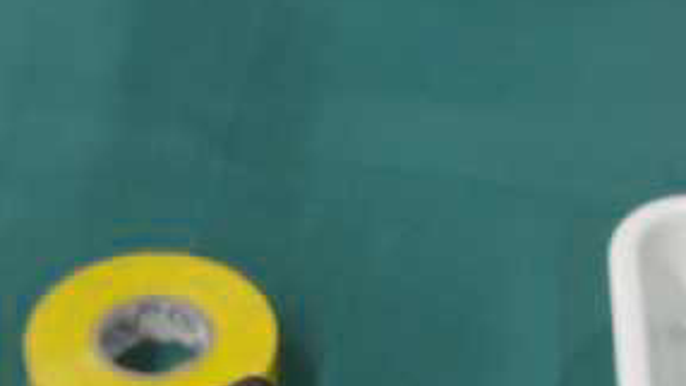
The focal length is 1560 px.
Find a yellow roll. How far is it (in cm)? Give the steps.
Position in the image: (181, 308)
Opposite edges: (28, 363), (264, 299)
Size in the image = sqrt((264 - 28)**2 + (363 - 299)**2) = 245 px
Physical size ~ 7.1 cm
Distance = focal length * physical size / size in the image = 1560 * 7.1 / 245 = 45.2 cm
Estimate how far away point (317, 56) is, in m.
0.59
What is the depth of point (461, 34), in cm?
61.5
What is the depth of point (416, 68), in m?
0.60
